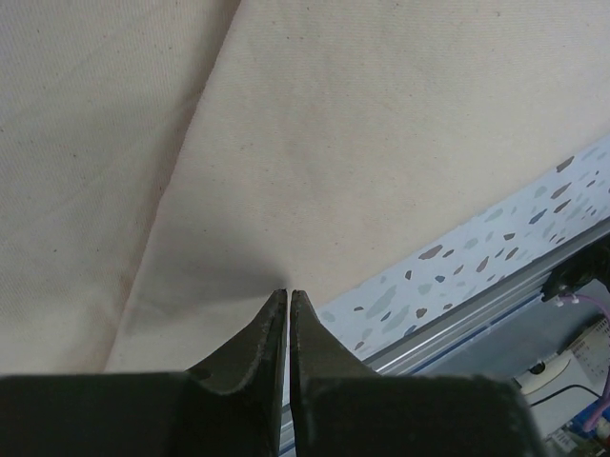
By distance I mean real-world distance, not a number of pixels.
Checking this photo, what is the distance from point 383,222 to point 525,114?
7.4 cm

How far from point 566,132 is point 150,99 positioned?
179mm

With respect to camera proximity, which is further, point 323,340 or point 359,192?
point 359,192

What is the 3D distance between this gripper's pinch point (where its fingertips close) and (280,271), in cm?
1.6

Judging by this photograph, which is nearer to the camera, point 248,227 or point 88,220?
point 88,220

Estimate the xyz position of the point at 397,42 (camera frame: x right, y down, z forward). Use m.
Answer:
(0.027, -0.059, 0.115)

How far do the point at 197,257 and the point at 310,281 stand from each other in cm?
5.4

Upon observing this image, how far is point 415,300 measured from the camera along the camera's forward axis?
298 mm

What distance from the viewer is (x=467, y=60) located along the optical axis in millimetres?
127

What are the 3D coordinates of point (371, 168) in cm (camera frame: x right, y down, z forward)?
(2.3, -2.4, 14.3)

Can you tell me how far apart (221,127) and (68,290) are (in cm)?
8.4

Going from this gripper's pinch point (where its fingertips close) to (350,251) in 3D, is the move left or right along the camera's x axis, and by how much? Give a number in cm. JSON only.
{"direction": "right", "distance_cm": 2.6}

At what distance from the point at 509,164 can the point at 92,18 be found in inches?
6.59

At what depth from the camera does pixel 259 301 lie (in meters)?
0.169

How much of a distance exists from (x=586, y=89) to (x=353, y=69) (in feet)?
0.372

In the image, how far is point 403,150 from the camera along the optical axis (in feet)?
0.470

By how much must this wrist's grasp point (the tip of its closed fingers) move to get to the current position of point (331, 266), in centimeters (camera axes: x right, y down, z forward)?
(1.7, -0.9, 2.2)

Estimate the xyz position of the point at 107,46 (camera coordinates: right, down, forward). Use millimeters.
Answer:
(-52, -47, 93)

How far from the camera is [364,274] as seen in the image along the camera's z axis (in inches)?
7.16

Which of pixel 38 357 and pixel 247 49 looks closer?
pixel 247 49

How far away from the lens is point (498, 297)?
404 millimetres

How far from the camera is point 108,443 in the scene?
1.18 inches

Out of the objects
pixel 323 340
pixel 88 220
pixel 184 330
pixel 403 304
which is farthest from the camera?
pixel 403 304

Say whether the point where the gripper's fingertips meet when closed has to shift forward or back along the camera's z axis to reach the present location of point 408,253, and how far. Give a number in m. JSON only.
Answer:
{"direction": "forward", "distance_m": 0.036}

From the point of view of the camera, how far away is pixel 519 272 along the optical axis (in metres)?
0.390

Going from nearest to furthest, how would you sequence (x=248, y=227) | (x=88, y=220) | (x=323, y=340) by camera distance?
1. (x=323, y=340)
2. (x=88, y=220)
3. (x=248, y=227)

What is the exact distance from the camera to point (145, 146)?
11.4 centimetres
